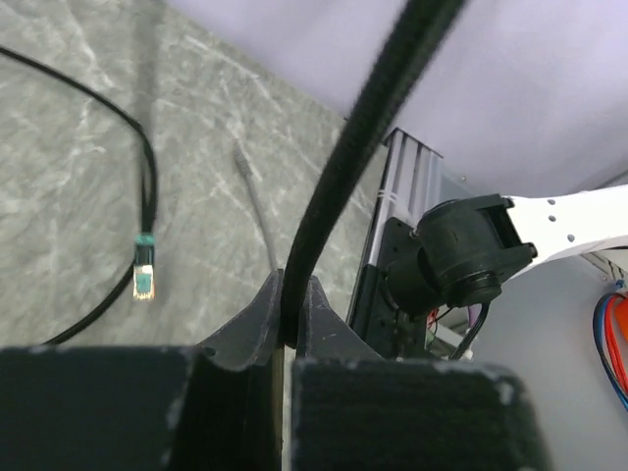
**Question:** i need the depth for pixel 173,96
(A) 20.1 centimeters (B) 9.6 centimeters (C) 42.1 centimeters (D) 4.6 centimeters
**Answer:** (C)

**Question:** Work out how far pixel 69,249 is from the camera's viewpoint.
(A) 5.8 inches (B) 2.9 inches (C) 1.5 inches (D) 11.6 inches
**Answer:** (D)

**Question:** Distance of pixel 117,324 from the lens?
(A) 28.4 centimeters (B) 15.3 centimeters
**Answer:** (A)

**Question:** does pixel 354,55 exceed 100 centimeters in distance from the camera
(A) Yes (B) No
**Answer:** (B)

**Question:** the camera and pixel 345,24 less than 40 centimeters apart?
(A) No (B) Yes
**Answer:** (A)

